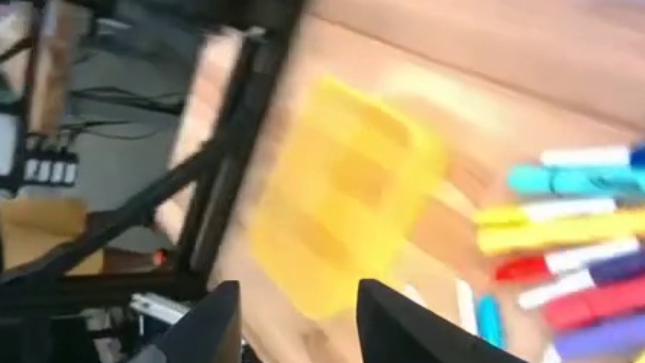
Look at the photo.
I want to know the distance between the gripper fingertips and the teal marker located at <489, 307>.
288mm
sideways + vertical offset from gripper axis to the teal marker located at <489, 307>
157mm to the right, 123mm down
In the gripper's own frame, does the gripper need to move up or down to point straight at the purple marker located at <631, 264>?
down
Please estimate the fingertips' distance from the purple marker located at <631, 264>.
268mm
